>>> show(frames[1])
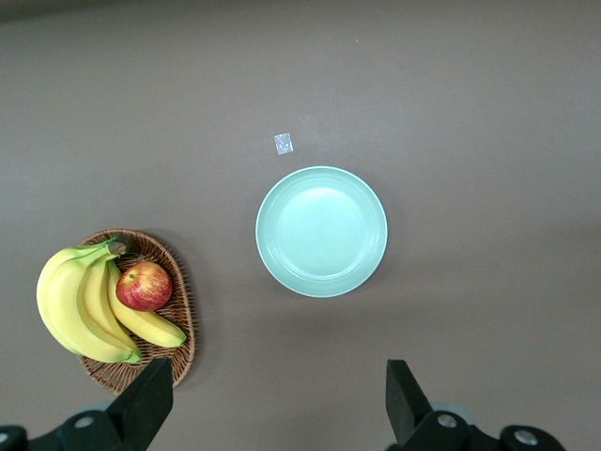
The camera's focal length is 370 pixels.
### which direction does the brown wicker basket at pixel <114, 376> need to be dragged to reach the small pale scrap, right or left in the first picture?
Right

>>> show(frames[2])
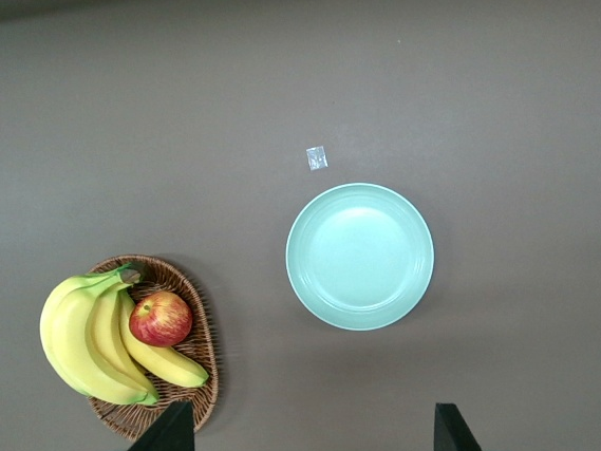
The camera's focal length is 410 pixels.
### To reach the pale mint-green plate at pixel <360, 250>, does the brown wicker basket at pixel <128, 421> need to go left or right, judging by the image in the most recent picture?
Right

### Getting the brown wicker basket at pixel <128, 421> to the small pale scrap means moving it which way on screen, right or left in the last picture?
Right

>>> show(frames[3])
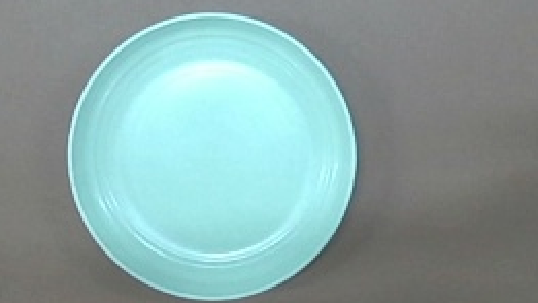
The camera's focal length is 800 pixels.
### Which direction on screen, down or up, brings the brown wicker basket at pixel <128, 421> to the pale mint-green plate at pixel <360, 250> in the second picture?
Up

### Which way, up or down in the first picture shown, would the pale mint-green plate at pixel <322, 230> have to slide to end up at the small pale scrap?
Up

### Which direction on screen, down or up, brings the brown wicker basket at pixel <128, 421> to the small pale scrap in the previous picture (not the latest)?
Up

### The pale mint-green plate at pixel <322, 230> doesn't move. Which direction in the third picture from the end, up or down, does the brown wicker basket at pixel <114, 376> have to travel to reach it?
Up

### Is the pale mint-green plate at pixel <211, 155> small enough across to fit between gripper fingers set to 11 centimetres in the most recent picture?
No

